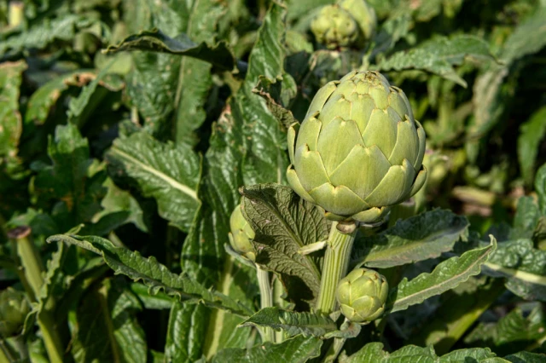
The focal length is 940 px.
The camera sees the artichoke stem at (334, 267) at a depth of 0.682 m.
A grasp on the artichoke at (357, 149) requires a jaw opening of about 0.097 m.
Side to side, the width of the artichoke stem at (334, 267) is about 0.018 m.
